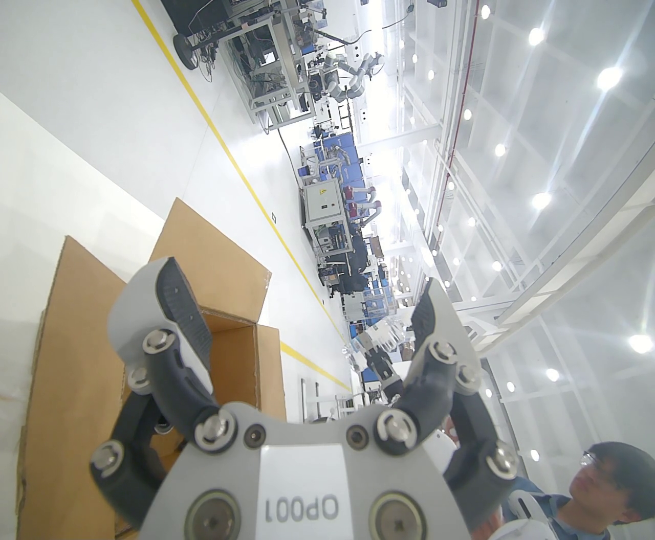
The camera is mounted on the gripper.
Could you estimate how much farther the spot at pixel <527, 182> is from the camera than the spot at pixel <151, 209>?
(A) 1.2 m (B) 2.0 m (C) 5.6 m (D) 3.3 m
D
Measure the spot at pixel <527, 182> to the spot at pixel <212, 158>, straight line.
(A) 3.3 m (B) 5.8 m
B
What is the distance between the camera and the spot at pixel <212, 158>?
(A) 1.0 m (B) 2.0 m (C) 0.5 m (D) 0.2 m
B
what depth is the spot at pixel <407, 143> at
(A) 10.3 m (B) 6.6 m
B
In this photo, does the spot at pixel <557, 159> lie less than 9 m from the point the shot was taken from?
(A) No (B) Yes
B
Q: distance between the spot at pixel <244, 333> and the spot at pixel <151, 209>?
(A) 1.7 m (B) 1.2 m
B
